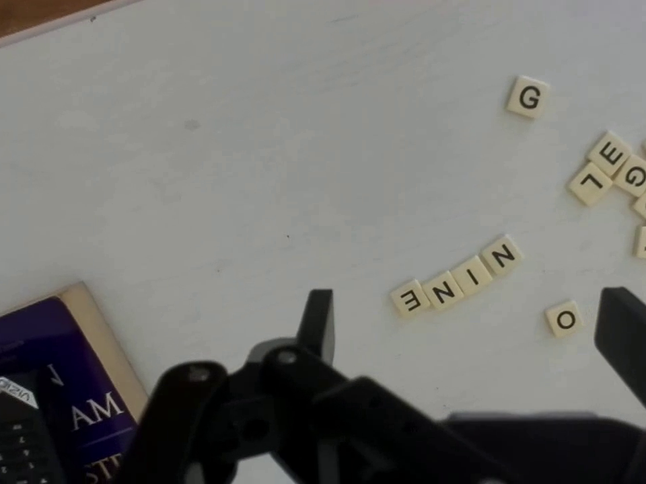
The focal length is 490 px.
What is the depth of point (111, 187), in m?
0.275
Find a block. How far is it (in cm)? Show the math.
Pixel: (526, 103)
Edge pixels: (522, 115), (534, 79)
Apparent size = sqrt((534 - 522)^2 + (115 - 79)^2) = 38 px
Actual size: about 1.9 cm
Depth = focal length * actual size / apparent size = 490 * 1.9 / 38 = 24.5 cm
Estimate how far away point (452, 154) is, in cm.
27.3
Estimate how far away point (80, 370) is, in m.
0.269
